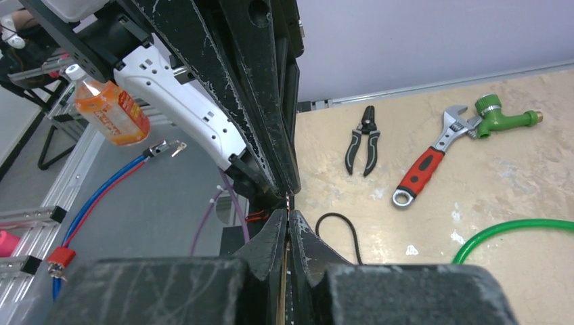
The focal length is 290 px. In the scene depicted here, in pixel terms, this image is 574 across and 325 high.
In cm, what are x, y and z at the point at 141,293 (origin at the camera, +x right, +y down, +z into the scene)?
(-1.6, 1.3, 3.0)

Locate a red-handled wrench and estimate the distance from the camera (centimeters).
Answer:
(422, 166), 50.1 centimeters

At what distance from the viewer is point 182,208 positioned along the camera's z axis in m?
0.570

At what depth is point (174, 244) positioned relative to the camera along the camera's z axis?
1.730ft

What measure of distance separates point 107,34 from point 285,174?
1.196 feet

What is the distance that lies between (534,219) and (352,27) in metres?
0.454

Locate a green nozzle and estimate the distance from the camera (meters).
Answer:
(497, 123), 0.511 meters

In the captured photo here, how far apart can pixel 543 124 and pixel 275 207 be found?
49.4 cm

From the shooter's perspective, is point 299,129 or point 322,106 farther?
point 322,106

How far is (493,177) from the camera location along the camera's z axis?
0.476 metres

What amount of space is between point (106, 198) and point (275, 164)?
64.0cm

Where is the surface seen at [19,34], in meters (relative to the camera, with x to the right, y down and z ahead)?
(-1.111, -0.539, 1.187)

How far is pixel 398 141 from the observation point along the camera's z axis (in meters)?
0.560

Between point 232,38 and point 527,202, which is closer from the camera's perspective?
point 232,38

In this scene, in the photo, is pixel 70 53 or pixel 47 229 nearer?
pixel 70 53

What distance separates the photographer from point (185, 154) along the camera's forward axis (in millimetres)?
659

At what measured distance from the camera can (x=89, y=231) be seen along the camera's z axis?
58.7cm

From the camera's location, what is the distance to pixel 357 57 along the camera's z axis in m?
0.638

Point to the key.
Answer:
[288,200]

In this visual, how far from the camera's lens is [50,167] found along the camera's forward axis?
2.101 meters
